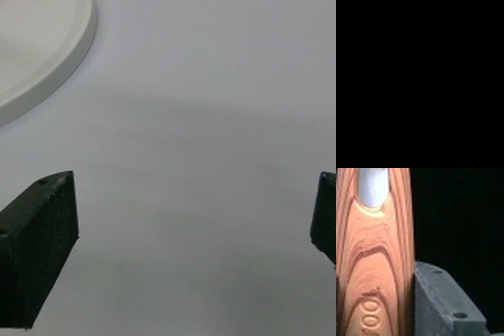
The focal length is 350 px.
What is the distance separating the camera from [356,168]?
101 mm

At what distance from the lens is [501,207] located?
125.0 centimetres

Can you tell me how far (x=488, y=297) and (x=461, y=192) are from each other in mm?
402

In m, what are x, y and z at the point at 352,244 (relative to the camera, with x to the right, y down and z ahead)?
(-0.020, -0.002, 0.103)

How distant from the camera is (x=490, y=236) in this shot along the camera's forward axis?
51.57 inches

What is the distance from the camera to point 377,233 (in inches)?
3.99

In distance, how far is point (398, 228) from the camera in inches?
4.07

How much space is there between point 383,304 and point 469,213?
1242 mm

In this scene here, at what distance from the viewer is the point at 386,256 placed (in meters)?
0.103

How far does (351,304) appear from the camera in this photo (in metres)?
0.105

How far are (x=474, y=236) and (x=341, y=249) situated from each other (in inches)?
49.50

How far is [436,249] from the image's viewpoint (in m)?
1.456

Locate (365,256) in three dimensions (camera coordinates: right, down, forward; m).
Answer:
(-0.016, 0.001, 0.102)

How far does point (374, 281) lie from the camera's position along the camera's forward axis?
0.103 metres

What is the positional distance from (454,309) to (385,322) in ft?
0.088

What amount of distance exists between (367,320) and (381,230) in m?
0.027

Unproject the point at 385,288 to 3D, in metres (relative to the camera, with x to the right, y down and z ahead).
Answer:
(-0.010, 0.011, 0.104)
